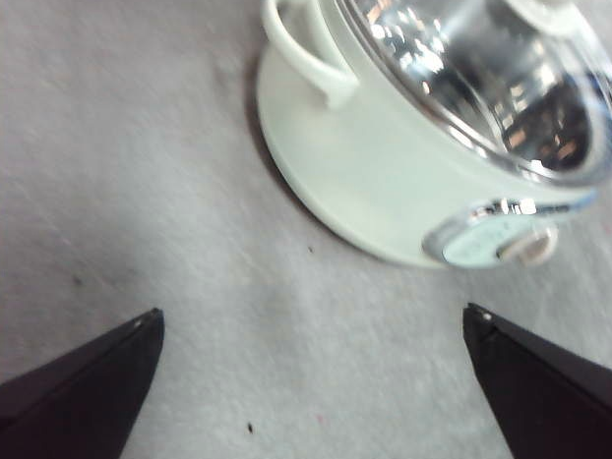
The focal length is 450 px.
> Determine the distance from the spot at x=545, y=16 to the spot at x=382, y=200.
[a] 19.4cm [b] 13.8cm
[b]
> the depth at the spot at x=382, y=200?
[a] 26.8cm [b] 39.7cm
[a]
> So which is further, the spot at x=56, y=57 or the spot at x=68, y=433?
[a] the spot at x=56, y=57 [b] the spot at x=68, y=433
[a]
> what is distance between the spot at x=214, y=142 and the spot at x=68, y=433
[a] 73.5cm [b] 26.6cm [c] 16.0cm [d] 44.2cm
[b]
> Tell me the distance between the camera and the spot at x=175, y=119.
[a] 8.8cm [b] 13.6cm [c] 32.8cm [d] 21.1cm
[c]
